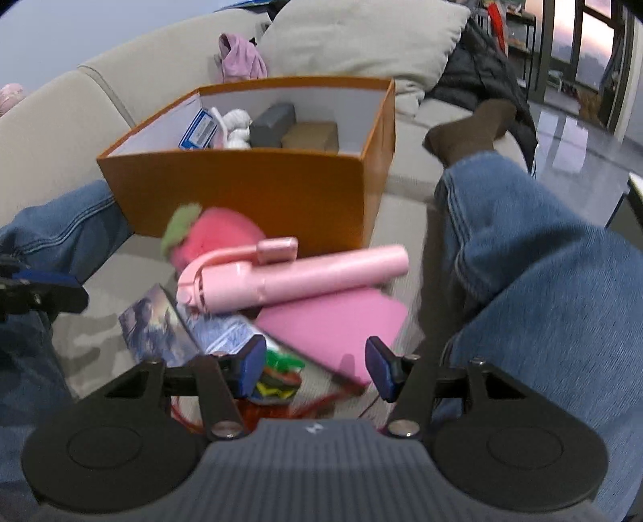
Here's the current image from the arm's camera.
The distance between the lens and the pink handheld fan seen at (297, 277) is 0.219 m.
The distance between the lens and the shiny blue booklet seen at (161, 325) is 0.230 m.
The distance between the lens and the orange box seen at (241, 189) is 0.223 m.
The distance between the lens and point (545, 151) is 1.179 m.
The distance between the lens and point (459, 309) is 0.200 m.
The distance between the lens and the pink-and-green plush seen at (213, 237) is 0.228 m.
